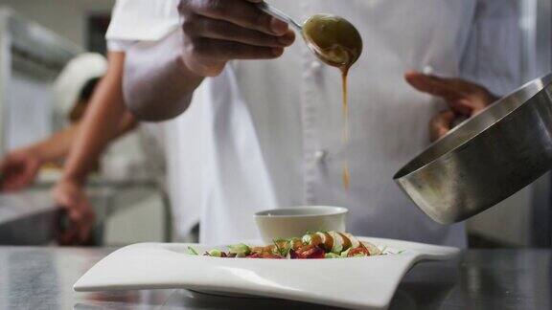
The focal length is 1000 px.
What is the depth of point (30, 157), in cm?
226.6
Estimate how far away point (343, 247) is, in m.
1.031
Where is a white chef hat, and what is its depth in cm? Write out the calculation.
Position in the image: (76, 80)
Opposite edges: (54, 110), (98, 54)
Size in pixels = √((98 − 54)² + (110 − 54)²) = 71 px
True size ≈ 19.9 cm
Distance from the camera = focal length × true size ÷ size in pixels = 1000 × 19.9 ÷ 71 = 280.3 cm
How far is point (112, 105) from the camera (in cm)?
194.2
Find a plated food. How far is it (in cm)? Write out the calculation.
Position in the image: (301, 247)
Opposite edges: (190, 253), (383, 251)
Size in pixels = √((383 − 190)² + (253 − 251)²) = 193 px
True size ≈ 19.9 cm
Distance from the camera = focal length × true size ÷ size in pixels = 1000 × 19.9 ÷ 193 = 103.1 cm
